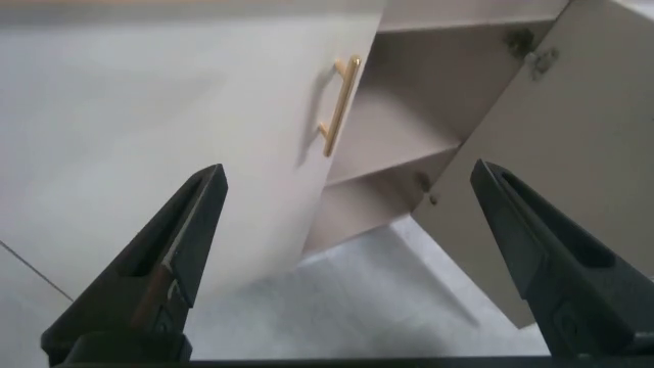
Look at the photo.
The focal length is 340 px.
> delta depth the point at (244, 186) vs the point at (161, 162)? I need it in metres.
0.109
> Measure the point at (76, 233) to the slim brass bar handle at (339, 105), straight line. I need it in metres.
0.346
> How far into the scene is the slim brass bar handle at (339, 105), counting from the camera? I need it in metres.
0.399
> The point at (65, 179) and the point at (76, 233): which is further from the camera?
point at (76, 233)
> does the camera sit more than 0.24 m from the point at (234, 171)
Yes
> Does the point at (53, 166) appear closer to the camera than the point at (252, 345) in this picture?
Yes
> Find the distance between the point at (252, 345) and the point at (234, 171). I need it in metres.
0.537
